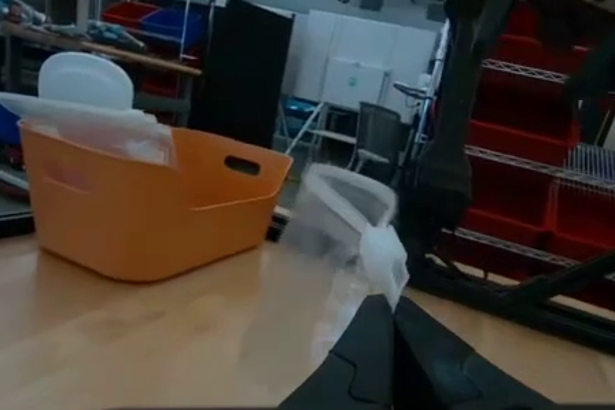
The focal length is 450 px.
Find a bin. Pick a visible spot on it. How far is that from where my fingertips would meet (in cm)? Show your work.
Where the fingertips would meet: at (388, 318), depth ~ 11.0 cm
Bin: at (139, 218), depth ~ 38.4 cm
Ahead = object depth - fingertip depth = 38.4 - 11.0 = 27.4 cm
Right of the fingertips ~ -19.1 cm
Down from the fingertips ~ -3.8 cm
Total distance = sqrt(ahead**2 + right**2 + down**2) = sqrt(27.4**2 + (-19.1)**2 + (-3.8)**2) = 33.6 cm
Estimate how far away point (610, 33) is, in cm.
18.3
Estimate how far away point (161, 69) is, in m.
3.409
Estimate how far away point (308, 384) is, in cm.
6.4
